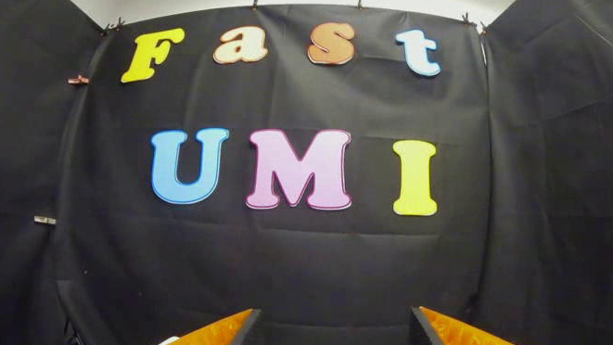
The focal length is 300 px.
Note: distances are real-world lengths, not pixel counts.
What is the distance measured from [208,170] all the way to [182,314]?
0.605m

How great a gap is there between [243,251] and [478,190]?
0.902 metres

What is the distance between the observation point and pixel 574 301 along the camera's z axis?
562 millimetres

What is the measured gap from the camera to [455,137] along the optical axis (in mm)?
1091

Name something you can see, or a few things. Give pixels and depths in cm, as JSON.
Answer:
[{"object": "black cloth wall", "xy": [312, 282], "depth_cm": 93.3}]

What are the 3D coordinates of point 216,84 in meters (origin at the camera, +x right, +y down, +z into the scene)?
(-0.373, -0.412, 1.166)

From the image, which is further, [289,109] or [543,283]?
[289,109]

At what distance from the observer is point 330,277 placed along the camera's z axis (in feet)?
3.072

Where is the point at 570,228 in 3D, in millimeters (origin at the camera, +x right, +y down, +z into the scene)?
(815, 186, 665)

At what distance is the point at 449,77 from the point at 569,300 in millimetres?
1134

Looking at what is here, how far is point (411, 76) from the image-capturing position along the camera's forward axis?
118.8 cm

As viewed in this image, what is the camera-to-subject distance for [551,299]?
0.658 metres

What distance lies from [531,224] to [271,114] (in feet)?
3.471

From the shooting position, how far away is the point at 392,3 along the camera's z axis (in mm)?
1377

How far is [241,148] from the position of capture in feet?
3.496

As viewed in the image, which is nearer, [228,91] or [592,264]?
[592,264]

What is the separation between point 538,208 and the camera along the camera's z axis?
2.743 ft

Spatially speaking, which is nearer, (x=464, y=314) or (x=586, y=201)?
(x=586, y=201)
